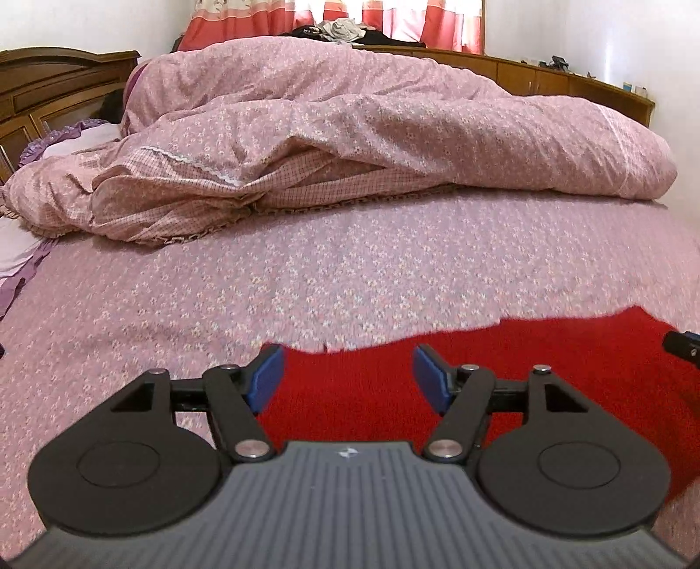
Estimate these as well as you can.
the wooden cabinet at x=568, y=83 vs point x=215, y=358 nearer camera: point x=215, y=358
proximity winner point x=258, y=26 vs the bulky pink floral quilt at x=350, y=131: bulky pink floral quilt at x=350, y=131
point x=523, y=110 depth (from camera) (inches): 21
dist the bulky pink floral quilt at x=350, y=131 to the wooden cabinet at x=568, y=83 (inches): 80
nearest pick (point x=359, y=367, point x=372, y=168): point x=359, y=367
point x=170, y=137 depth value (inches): 18
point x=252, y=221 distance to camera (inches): 20
